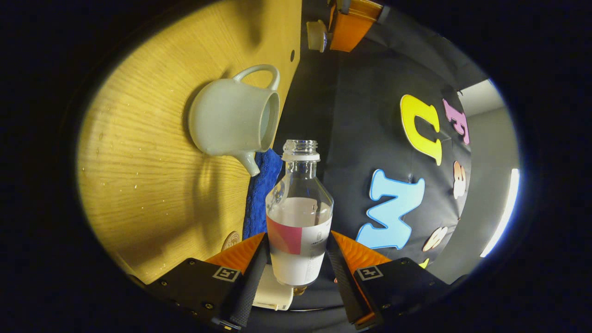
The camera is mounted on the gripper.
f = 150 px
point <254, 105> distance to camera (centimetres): 8.4
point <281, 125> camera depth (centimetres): 45.6
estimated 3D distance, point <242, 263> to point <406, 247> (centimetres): 79.0
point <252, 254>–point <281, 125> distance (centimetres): 43.6
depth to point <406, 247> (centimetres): 47.0
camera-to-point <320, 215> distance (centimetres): 10.3
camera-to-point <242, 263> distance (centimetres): 7.7
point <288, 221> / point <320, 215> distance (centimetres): 2.4
